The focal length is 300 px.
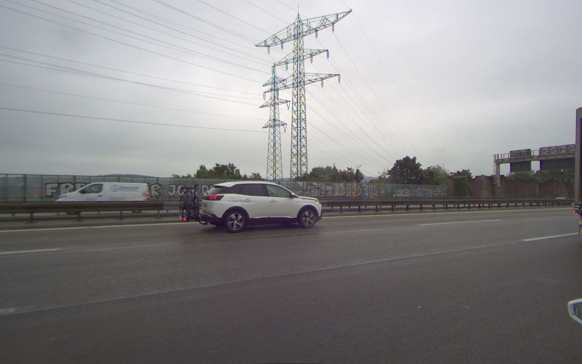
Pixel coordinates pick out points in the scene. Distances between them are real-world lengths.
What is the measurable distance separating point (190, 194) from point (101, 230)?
2.96 m

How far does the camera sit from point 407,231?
9963 mm

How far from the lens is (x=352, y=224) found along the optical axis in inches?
450

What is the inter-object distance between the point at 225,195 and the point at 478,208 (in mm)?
19650

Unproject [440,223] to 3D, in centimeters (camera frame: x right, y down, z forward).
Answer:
(619, 157, 1255)

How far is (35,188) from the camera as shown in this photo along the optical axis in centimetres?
2580

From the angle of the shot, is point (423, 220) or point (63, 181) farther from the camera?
point (63, 181)

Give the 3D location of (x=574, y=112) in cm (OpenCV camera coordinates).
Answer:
(802, -196, 850)

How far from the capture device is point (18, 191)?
83.2 feet

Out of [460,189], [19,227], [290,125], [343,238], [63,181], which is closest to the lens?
[343,238]

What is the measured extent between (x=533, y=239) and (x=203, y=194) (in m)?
9.92

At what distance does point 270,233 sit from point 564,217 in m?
8.59

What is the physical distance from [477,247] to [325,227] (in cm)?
465

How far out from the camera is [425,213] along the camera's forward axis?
55.8 ft

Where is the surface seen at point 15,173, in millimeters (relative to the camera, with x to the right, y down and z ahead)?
(-23362, -908, 25115)

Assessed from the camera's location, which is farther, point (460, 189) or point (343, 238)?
point (460, 189)

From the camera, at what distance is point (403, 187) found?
157ft

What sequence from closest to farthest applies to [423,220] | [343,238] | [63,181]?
[343,238] < [423,220] < [63,181]

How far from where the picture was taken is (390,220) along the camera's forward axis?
43.2 feet

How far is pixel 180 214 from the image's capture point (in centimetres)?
854

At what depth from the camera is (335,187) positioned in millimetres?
41207

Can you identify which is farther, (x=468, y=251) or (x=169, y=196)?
(x=169, y=196)

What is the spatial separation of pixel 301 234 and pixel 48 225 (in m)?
8.32
